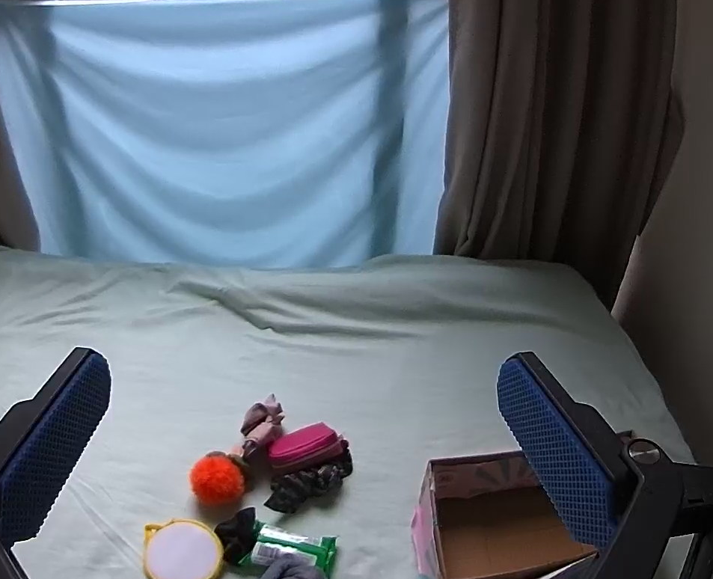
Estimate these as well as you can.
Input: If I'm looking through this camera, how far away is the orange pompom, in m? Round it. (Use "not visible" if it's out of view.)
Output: 0.54
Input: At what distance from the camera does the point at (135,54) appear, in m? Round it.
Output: 0.88
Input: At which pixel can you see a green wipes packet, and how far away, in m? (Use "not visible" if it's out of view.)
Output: (292,544), 0.49 meters
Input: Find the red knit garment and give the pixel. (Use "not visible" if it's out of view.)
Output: not visible
